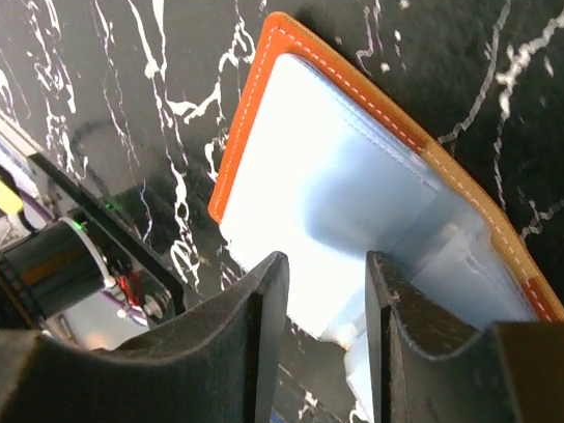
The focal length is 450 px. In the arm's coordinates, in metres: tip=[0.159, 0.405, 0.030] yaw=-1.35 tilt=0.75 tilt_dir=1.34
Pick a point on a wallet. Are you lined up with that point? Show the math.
Wallet: pixel (341, 186)
Where the gripper would land if it went straight down: (333, 252)
Error right in the image ≈ 0.003 m
Error up in the image ≈ 0.026 m
Image right, in the arm's axes = (cos(yaw), sin(yaw)) = (cos(-1.35), sin(-1.35)) = (0.219, -0.976)
Image up, in the arm's axes = (-sin(yaw), cos(yaw)) = (0.976, 0.219)
Move = error right * image right + error up * image up = 0.003 * (0.219, -0.976) + 0.026 * (0.976, 0.219) = (0.026, 0.003) m
New position = tip + move = (0.159, 0.405) + (0.026, 0.003) = (0.185, 0.408) m
Length of the move = sqrt(0.026^2 + 0.003^2) = 0.026 m
Lined up (within 0.02 m)? 0.026 >= 0.02, so no
